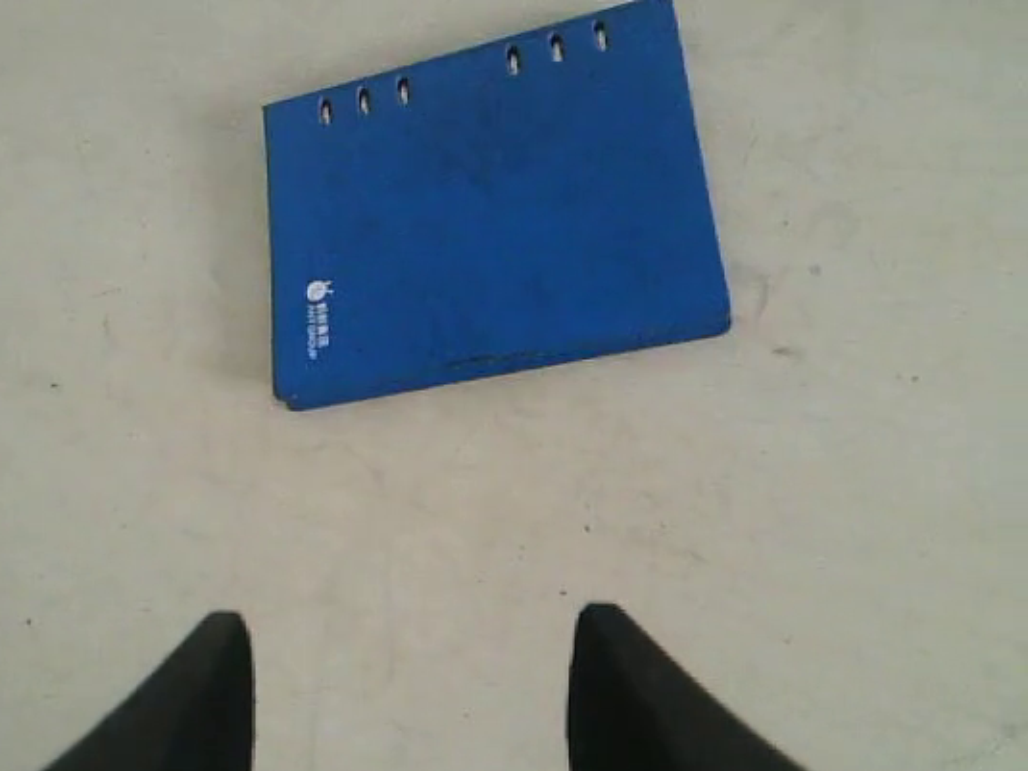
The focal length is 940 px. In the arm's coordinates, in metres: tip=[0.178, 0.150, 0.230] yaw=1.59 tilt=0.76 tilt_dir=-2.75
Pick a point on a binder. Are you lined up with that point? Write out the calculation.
Binder: pixel (487, 210)
Spot straight below the gripper: (623, 736)
Offset right in the image ≈ -0.041 m
Offset up in the image ≈ 0.211 m
Image right, in the arm's axes = (cos(yaw), sin(yaw)) = (cos(1.59), sin(1.59)) = (-0.019, 1.000)
Image up, in the arm's axes = (-sin(yaw), cos(yaw)) = (-1.000, -0.019)
Move = offset right × image right + offset up × image up = -0.041 × (-0.019, 1.000) + 0.211 × (-1.000, -0.019) = (-0.210, -0.045) m
Goal = tip + move = (0.178, 0.150) + (-0.210, -0.045) = (-0.032, 0.105) m
Distance to move = √((-0.210)² + (-0.045)²) = 0.215 m
Lined up (within 0.02 m)? 0.215 ≥ 0.02, so no
